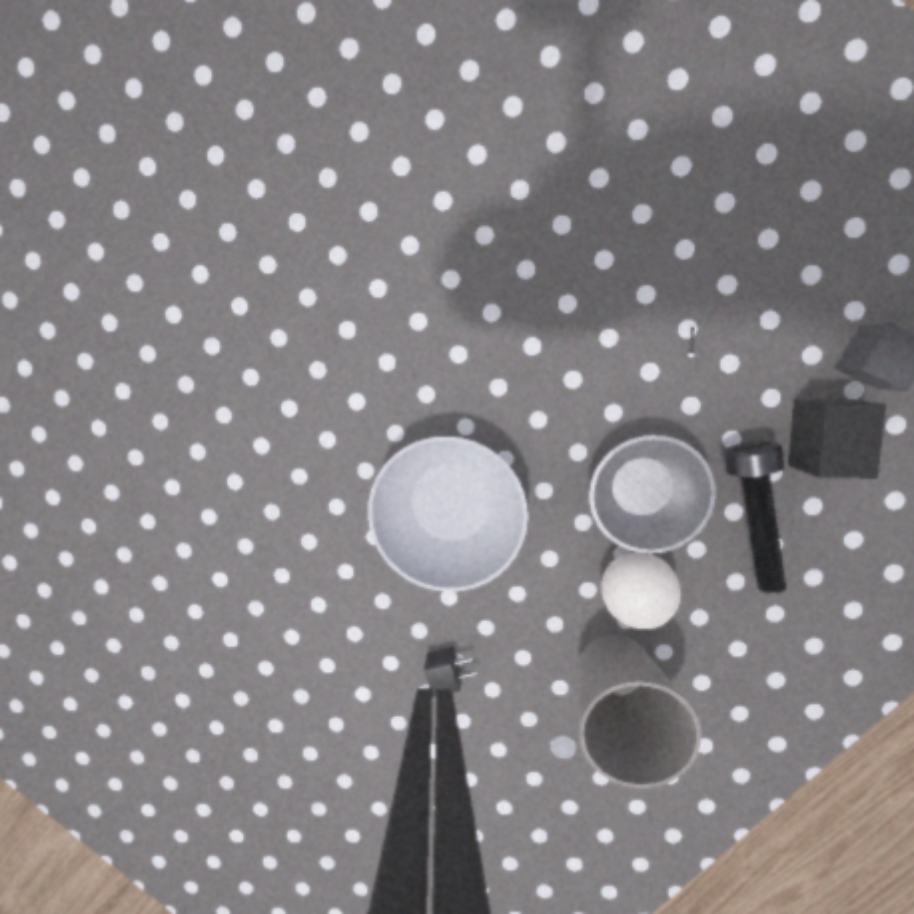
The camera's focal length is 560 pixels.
| the ball at pixel 641,589 left-right relation to gripper | right |
| the bolt at pixel 761,507 left-right relation to gripper | right |
| the block at pixel 837,438 left-right relation to gripper | right |
| the spot at pixel 731,204 left-right relation to gripper | right |
| the cup at pixel 633,719 left-right relation to gripper | right |
